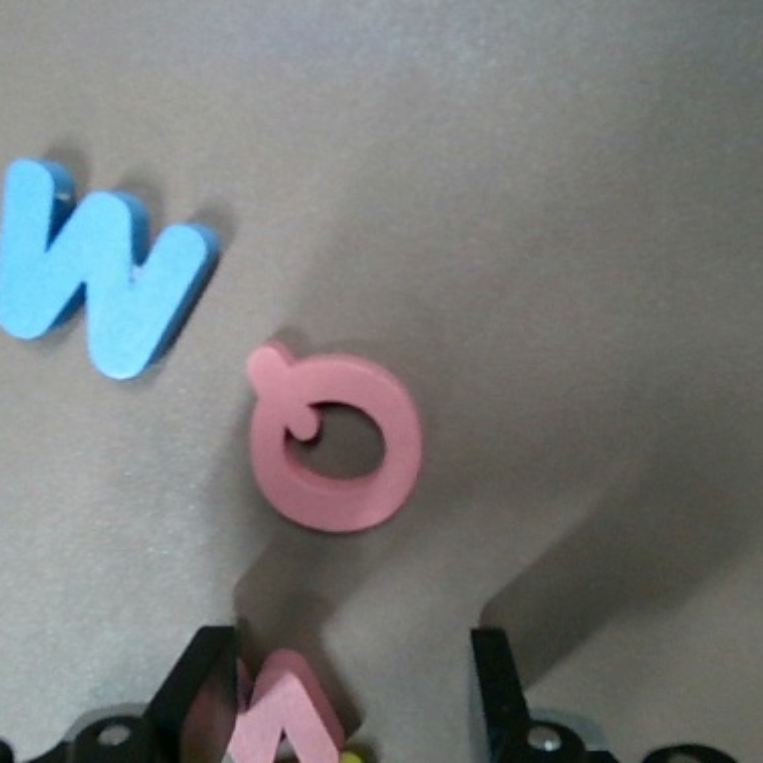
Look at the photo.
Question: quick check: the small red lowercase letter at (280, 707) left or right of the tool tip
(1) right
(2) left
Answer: 2

